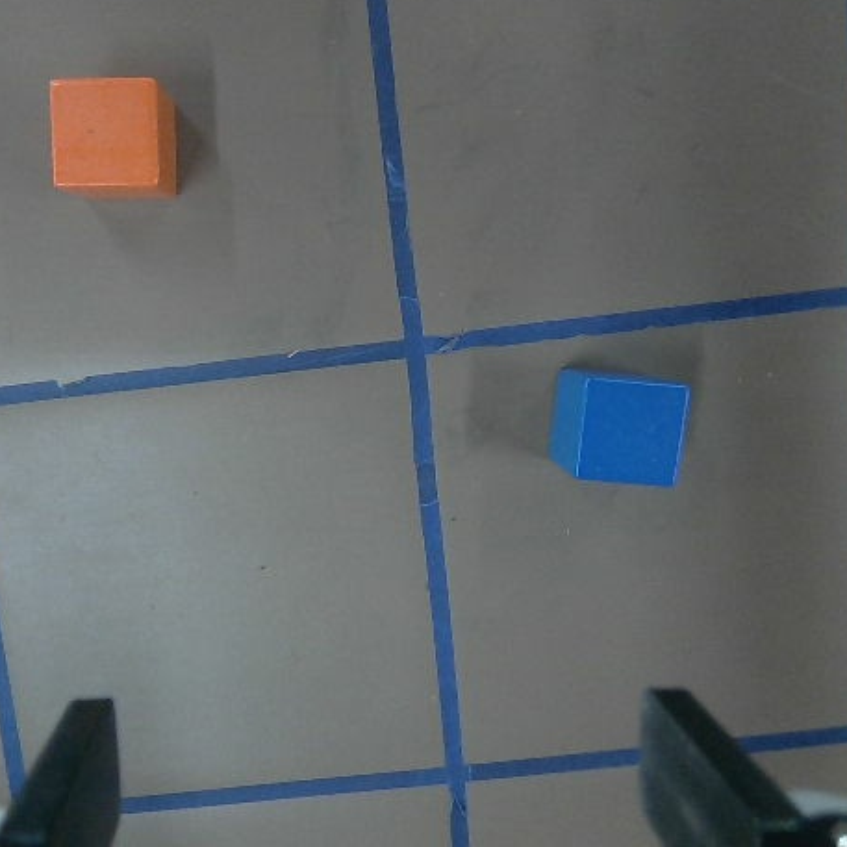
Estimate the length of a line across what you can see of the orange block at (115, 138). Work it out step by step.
True span ≈ 5.7 cm
Edges: (52, 138), (175, 138)
Apparent span = 175 - 52 = 123 px
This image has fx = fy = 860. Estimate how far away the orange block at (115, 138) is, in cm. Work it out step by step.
Distance = focal length × true span / apparent span = 860 × 5.7 / 123 = 39.9 cm
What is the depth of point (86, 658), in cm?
47.6
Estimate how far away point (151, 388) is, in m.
0.457
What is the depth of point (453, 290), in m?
0.446
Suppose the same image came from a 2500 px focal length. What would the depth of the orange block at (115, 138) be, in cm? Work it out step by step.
Distance = focal length × true span / apparent span = 2500 × 5.7 / 123 = 115.9 cm
